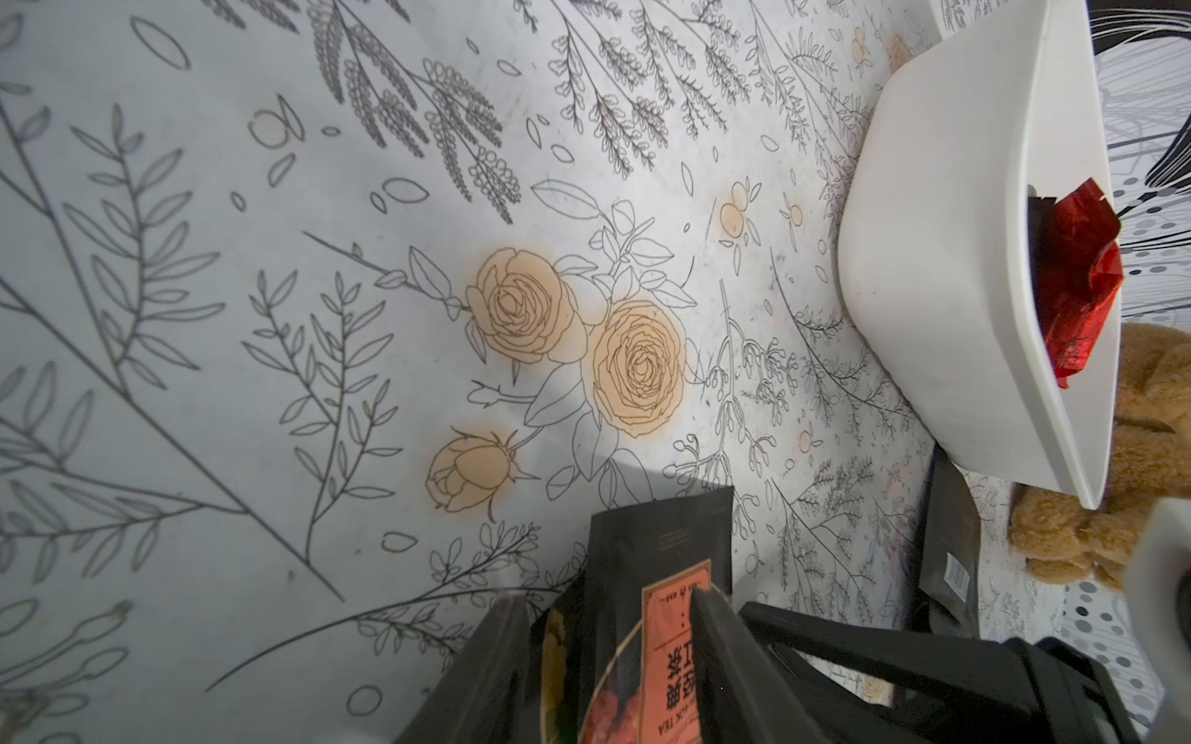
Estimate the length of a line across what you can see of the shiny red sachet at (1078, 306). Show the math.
True size ≈ 9.1 cm
Edge pixels: (1078, 188), (1078, 371)
Size in the image = 371 - 188 = 183 px
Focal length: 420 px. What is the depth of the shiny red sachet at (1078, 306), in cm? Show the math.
Depth = focal length * true size / size in the image = 420 * 9.1 / 183 = 20.9 cm
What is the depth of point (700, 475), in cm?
14.4
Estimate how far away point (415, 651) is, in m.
0.093
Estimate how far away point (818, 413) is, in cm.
18.6
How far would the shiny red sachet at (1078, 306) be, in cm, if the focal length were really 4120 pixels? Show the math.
Depth = focal length * true size / size in the image = 4120 * 9.1 / 183 = 204.9 cm
